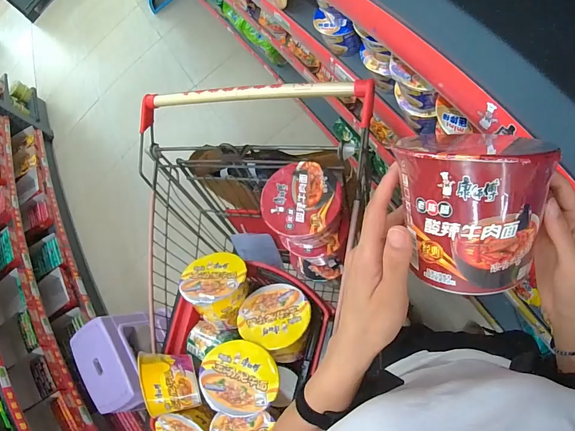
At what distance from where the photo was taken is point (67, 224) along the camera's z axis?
1.852 metres

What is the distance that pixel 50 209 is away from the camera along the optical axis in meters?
1.658

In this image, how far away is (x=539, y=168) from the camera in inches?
7.97

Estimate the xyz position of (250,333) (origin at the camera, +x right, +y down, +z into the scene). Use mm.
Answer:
(-69, 207, 630)

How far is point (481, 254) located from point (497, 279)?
0.156 feet

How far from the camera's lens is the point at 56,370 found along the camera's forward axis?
1.137 metres

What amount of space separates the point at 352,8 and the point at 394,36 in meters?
0.085

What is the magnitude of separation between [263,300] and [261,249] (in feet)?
0.925

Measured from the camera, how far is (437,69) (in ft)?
1.270

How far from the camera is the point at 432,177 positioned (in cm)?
23.1

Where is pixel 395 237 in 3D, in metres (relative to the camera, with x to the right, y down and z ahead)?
(0.074, 0.016, 0.249)

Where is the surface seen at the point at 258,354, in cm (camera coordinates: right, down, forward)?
(-5.3, 23.3, 59.1)

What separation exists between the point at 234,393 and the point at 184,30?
1866mm

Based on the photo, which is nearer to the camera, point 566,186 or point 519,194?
point 519,194

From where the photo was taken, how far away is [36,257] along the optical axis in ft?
5.152

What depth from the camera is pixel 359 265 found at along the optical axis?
0.924ft

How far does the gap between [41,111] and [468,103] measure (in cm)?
239.0

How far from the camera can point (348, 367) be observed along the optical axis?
29.2 cm

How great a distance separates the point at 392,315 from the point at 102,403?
1.254 metres
